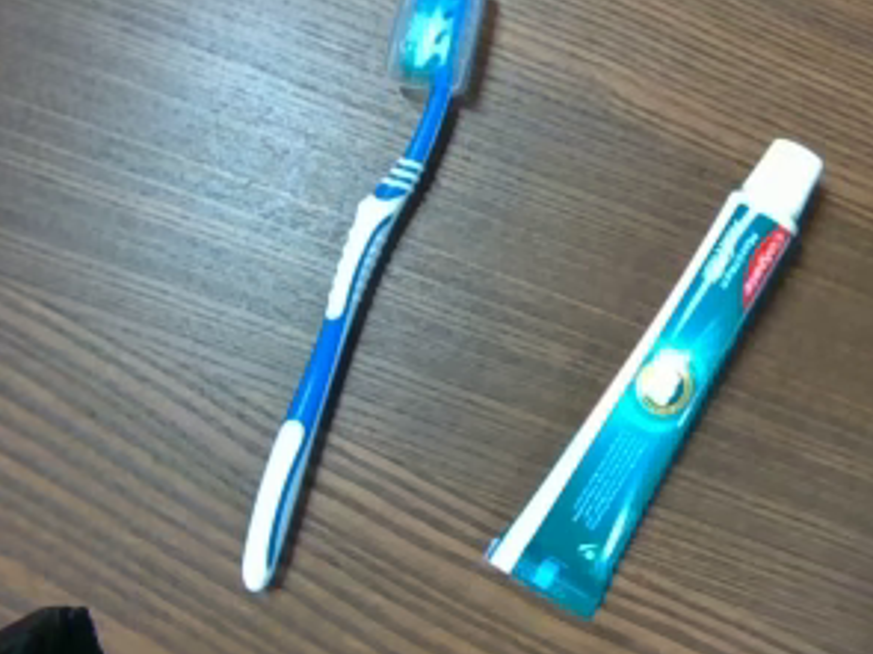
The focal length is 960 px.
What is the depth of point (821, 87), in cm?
28.6
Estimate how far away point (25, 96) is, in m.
0.29
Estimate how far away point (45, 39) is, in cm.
28.9
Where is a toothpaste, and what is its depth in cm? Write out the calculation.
Position in the image: (554, 551)
Edges: (536, 587), (821, 169)
Size in pixels = sqrt((821 - 536)^2 + (587 - 169)^2) = 506 px
True size: about 14.1 cm
Depth = focal length * true size / size in pixels = 960 * 14.1 / 506 = 26.8 cm
